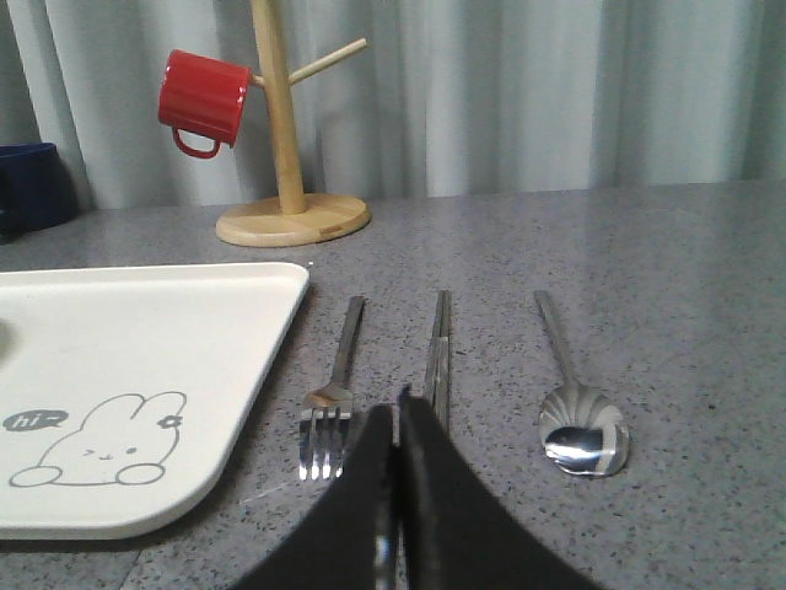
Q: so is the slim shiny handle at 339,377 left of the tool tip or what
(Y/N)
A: Y
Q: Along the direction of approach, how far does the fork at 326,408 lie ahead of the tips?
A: Close to 5.5 in.
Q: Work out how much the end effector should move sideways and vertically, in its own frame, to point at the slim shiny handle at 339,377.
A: Go 1.2 in left and 3.6 in down.
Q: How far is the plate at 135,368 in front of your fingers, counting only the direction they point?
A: 8.3 in.
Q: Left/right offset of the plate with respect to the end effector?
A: I'd say 5.9 in left.
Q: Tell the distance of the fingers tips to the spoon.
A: Distance is 6.5 in.
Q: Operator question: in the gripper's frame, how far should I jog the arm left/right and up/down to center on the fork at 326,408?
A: It's 1.3 in left and 3.2 in down in the gripper's frame.
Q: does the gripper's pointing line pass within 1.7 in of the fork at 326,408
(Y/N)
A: N
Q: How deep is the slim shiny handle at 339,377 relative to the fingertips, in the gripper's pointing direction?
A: That'd be 7.4 in.
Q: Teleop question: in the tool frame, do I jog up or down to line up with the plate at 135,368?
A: Move down.
